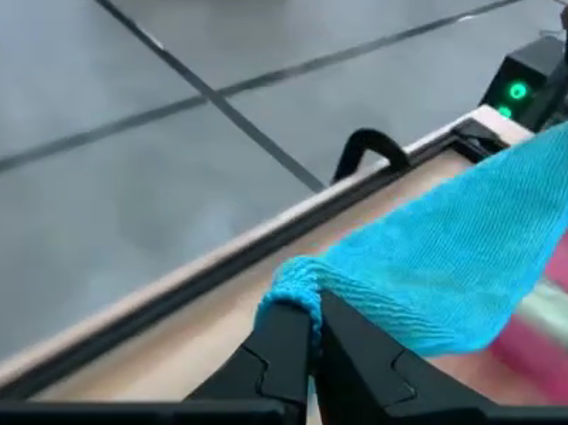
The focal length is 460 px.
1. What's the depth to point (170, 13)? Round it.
2.7 meters.
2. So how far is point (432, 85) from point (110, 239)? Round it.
2.0 meters.
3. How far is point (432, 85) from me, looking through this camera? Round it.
2.6 meters.
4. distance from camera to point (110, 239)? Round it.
1.5 meters.
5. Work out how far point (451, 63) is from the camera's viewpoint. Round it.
2.9 meters.
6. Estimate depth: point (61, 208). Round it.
1.6 meters.
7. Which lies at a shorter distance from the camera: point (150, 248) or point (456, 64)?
Point (150, 248).
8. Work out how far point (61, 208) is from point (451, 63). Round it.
2.4 meters.
